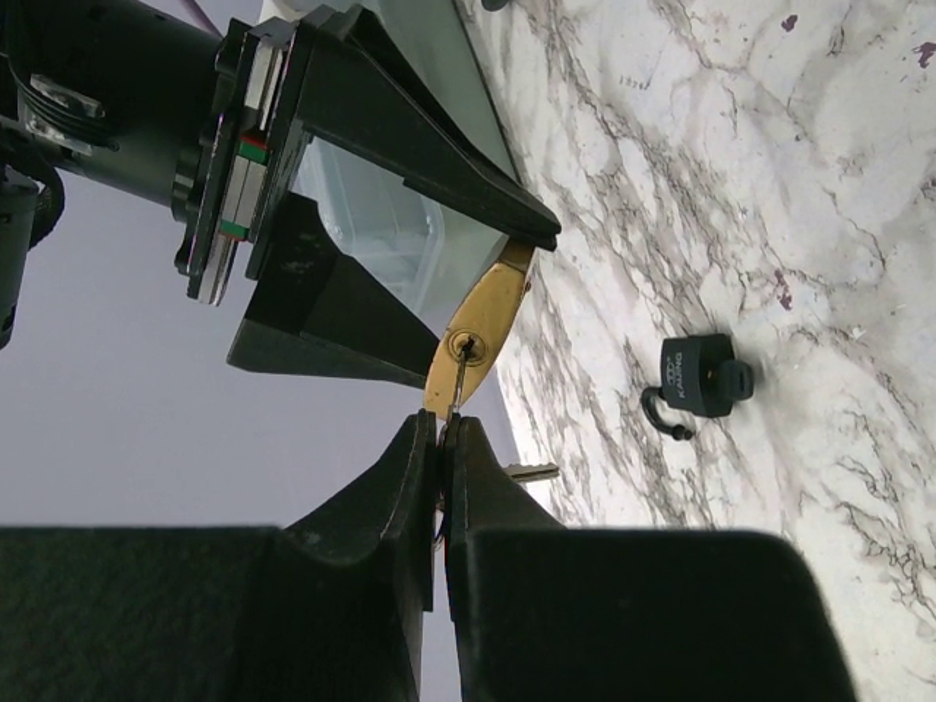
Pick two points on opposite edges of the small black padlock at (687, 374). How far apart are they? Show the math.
Physical size ≈ 6.4 cm
Endpoints: (667, 340), (714, 417)
Apparent size = sqrt((714 - 667)^2 + (417 - 340)^2) = 90 px
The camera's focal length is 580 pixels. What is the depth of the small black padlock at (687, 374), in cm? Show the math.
Distance from the camera = focal length * physical size / apparent size = 580 * 6.4 / 90 = 41.2 cm
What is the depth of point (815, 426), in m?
0.335
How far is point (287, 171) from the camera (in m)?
0.180
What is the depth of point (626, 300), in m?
0.492
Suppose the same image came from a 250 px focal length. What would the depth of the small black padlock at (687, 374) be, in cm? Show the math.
Distance from the camera = focal length * physical size / apparent size = 250 * 6.4 / 90 = 17.8 cm
